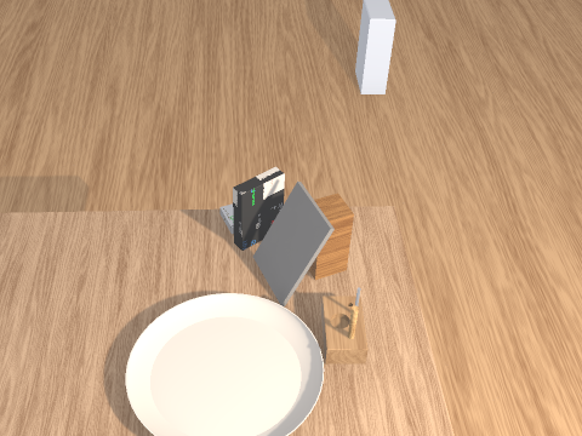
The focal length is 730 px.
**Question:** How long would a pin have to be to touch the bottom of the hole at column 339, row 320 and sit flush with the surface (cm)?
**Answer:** 1.0

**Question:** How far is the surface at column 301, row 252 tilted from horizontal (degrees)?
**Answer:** 62

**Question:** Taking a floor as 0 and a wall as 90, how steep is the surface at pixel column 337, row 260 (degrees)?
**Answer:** 90

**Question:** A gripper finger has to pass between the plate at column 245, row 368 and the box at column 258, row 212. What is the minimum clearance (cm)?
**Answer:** 11.2

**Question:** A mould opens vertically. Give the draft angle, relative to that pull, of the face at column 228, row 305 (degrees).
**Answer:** 64

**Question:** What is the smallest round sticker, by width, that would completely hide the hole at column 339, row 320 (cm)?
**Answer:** 2.9

